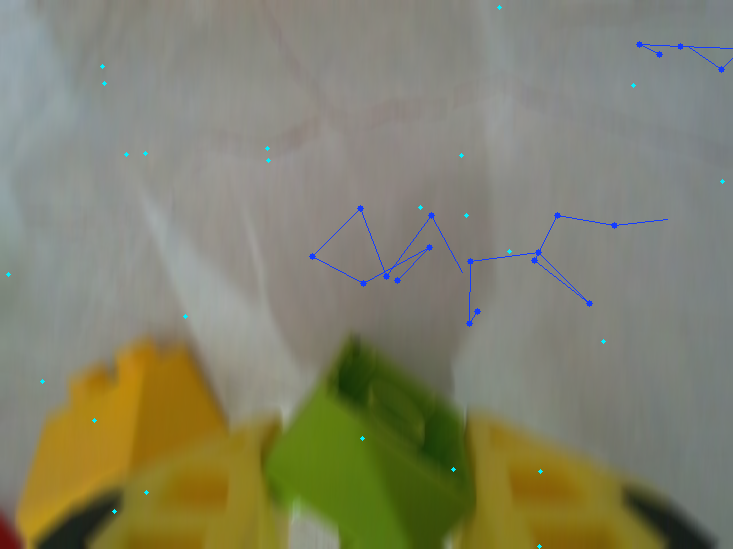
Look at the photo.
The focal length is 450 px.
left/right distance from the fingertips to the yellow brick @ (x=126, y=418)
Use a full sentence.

The lateral shift required before the jaws line up with the yellow brick @ (x=126, y=418) is 0.049 m to the left.

